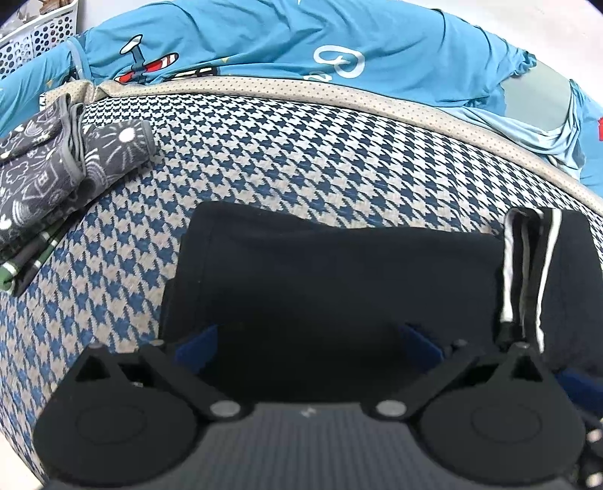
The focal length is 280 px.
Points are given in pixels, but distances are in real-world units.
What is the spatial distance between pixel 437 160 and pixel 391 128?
0.073 metres

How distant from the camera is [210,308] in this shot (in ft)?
0.530

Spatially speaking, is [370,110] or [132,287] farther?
[370,110]

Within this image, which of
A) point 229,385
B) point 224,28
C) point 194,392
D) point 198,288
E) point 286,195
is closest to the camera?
point 194,392

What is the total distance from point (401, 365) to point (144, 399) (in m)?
0.140

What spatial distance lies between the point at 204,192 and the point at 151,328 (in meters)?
0.131

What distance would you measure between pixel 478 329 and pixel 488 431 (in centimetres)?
13.6

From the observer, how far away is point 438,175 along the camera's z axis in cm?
26.2

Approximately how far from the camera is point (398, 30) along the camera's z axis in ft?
0.901

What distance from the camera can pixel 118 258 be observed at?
190 mm

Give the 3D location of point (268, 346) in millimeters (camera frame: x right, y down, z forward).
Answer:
(-23, 50, 157)

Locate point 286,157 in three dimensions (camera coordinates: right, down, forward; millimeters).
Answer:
(-21, -102, 266)

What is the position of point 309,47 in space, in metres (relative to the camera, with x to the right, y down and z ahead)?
(0.002, -0.307, 0.321)

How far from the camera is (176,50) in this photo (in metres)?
0.350

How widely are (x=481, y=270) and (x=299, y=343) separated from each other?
0.142 meters

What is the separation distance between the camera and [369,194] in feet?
0.794

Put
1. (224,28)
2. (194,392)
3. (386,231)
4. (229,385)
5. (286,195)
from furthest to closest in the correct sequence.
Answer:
(224,28)
(286,195)
(386,231)
(229,385)
(194,392)

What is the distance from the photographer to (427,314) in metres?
0.164

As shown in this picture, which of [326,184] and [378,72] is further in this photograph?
[378,72]

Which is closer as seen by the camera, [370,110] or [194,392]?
[194,392]

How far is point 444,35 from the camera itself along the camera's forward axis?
10.21 inches

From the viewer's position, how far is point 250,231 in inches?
7.62

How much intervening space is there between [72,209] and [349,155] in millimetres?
279
